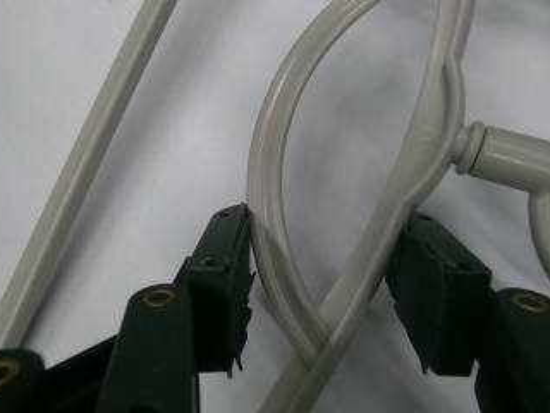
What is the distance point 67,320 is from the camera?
0.118 metres

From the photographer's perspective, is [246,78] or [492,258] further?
[246,78]

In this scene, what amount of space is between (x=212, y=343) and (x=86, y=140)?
98 millimetres

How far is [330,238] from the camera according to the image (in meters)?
0.118

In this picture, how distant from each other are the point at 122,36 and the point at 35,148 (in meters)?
0.055

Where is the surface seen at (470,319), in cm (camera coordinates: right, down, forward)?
(3.4, 2.0, 6.4)

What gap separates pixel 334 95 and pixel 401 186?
63mm

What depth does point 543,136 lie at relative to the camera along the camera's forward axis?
0.121 metres

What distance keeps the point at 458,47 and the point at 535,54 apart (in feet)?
0.237

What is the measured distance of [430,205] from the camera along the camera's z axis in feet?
0.388

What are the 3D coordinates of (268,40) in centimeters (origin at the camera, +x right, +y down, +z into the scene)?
(-0.2, -6.3, 14.2)

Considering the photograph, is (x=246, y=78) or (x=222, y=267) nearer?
(x=222, y=267)

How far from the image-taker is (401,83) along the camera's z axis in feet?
0.431

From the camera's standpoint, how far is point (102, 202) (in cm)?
12.9

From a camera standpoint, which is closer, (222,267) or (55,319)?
(222,267)

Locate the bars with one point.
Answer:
(356, 283)

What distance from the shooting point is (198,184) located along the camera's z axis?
127mm

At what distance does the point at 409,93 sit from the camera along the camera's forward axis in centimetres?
13.0
